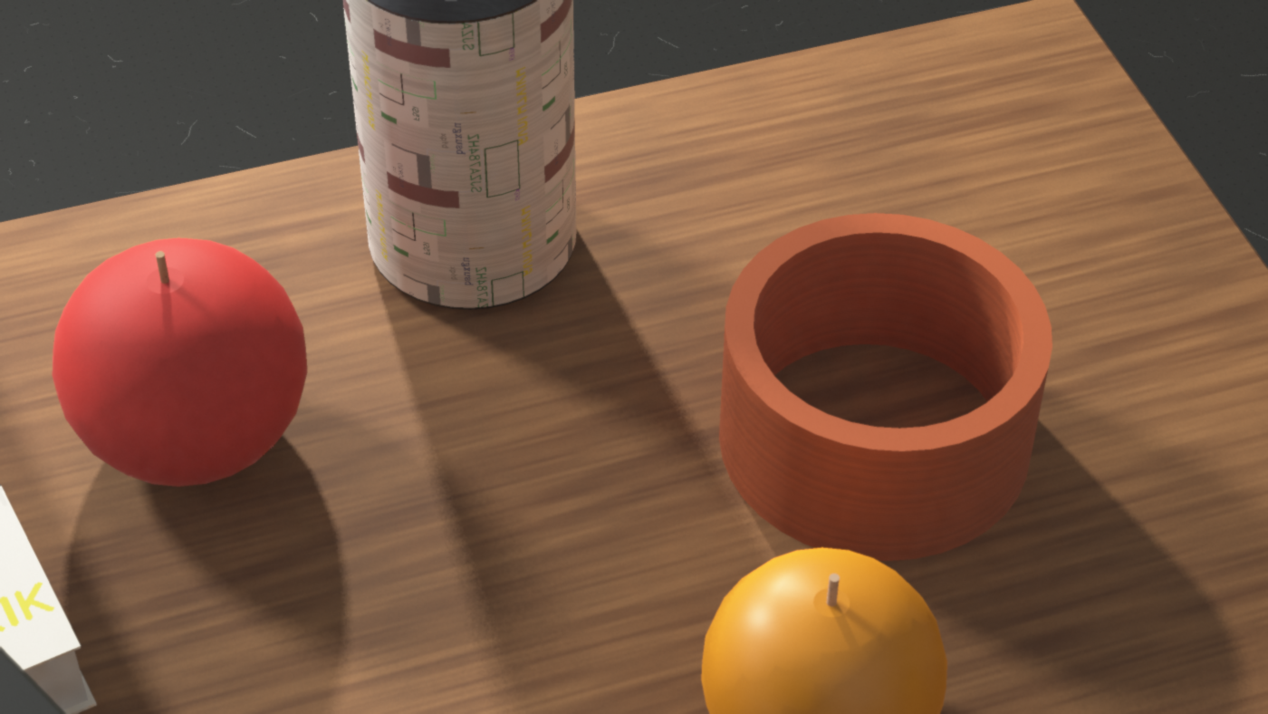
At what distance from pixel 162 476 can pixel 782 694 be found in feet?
0.63

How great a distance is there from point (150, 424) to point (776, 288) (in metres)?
0.18

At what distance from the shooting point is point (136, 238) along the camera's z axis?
2.507 ft

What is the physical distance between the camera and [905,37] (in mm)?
834

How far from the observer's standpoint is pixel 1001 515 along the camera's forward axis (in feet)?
2.25

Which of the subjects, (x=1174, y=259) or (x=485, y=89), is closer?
(x=485, y=89)

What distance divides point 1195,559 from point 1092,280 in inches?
4.41

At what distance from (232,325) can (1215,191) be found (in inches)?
49.59

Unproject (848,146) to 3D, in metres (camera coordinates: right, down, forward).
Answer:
(0.071, -0.070, 0.796)

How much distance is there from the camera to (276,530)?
0.68 m

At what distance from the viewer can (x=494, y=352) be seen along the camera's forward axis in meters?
0.73

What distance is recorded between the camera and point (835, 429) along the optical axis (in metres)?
0.65

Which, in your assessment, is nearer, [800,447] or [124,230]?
[800,447]

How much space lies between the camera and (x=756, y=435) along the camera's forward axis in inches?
26.27

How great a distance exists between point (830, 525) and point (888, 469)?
31 mm

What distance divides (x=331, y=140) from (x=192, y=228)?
1061 mm

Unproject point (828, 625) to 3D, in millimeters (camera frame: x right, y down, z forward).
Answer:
(48, 66, 591)

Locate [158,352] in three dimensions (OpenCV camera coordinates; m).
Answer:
(-0.129, -0.001, 0.648)

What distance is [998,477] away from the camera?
0.67 m

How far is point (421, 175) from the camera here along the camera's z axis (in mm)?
699
